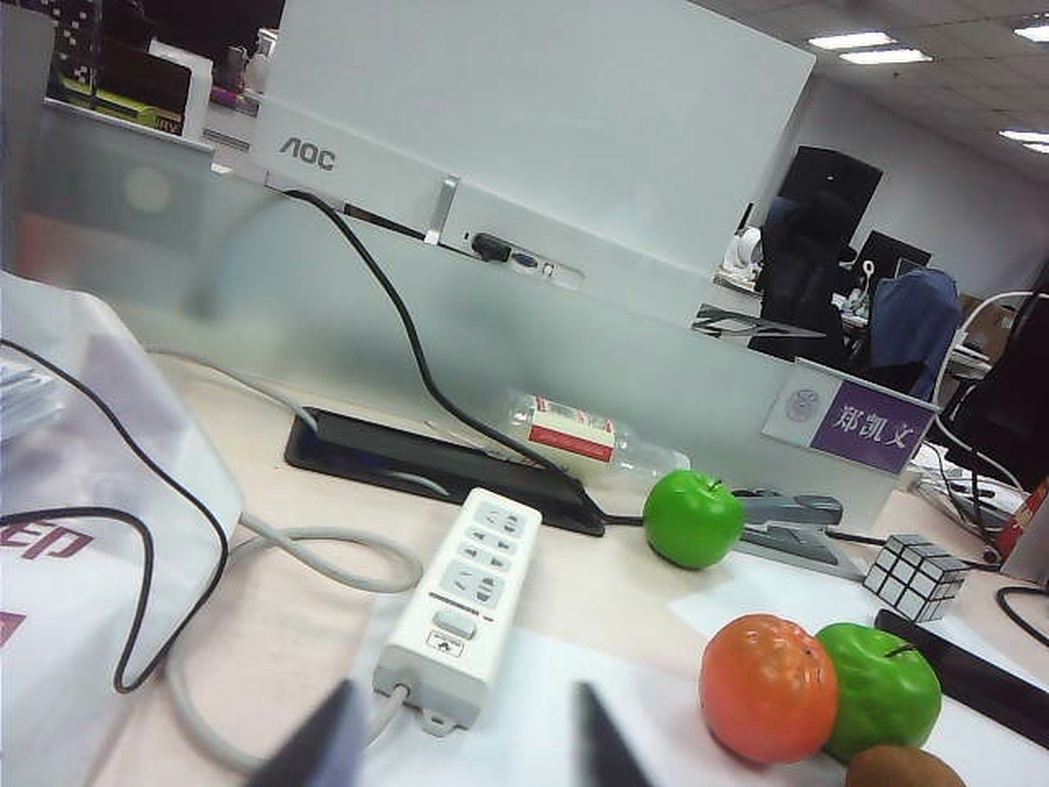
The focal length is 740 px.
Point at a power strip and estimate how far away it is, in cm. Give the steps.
Pixel: (459, 605)
Edge pixels: (416, 588), (508, 632)
Size in pixels = √((508 - 416)² + (632 - 588)²) = 102 px
True size ≈ 5.5 cm
Depth = focal length × true size / size in pixels = 740 × 5.5 / 102 = 39.9 cm
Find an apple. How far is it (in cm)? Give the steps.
Pixel: (694, 518)
Edge pixels: (647, 495), (734, 544)
Size in pixels = √((734 - 647)² + (544 - 495)²) = 100 px
True size ≈ 7.9 cm
Depth = focal length × true size / size in pixels = 740 × 7.9 / 100 = 58.5 cm
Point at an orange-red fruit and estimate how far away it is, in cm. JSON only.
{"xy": [767, 689], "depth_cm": 39.6}
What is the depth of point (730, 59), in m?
0.769
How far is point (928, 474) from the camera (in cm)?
116.4
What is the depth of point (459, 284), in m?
0.666
